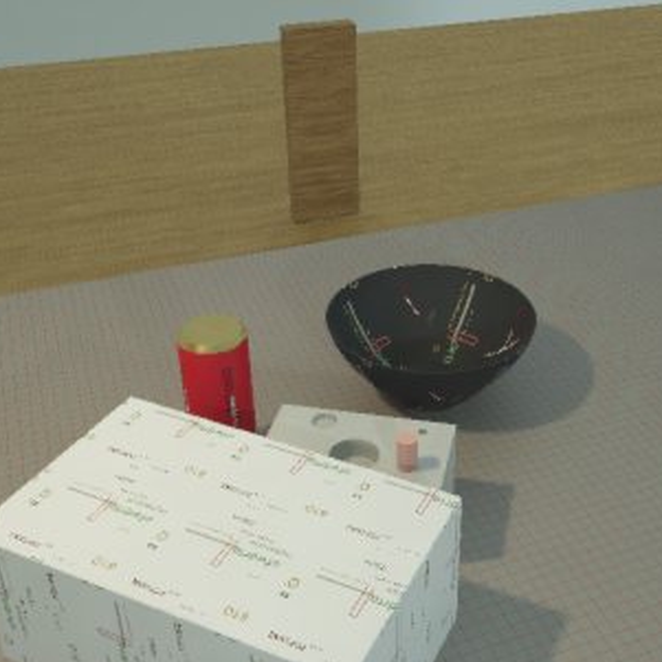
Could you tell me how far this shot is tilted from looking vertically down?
58°
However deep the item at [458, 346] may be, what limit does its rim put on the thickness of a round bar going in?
0.18 meters
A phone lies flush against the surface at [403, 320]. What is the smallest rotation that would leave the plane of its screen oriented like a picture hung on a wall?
38°
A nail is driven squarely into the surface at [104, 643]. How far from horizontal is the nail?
0°
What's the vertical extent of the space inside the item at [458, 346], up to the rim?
0.08 meters
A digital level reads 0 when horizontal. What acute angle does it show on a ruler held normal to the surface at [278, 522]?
90°
